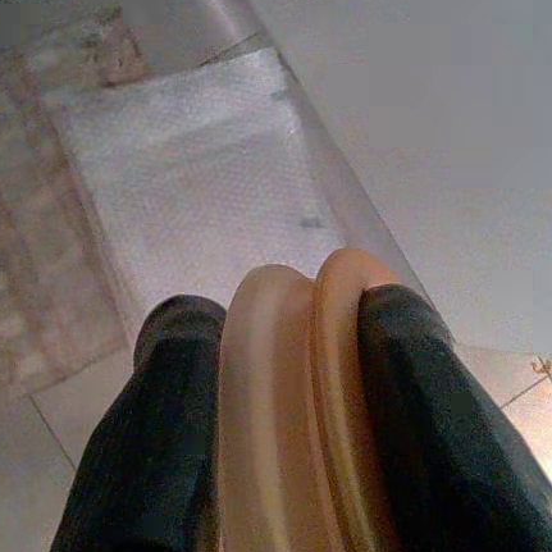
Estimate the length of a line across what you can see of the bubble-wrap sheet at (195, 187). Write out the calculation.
Real size ~ 27.4 cm
Edge pixels: (100, 219), (308, 151)
Apparent size = sqrt((308 - 100)**2 + (219 - 151)**2) = 219 px
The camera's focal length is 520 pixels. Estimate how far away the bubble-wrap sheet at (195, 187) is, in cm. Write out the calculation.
Distance = focal length * real size / apparent size = 520 * 27.4 / 219 = 65.1 cm
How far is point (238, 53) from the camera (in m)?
0.65
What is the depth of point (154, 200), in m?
0.64
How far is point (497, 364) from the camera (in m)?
0.69
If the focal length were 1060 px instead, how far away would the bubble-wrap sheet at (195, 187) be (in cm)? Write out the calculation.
Distance = focal length * real size / apparent size = 1060 * 27.4 / 219 = 132.6 cm
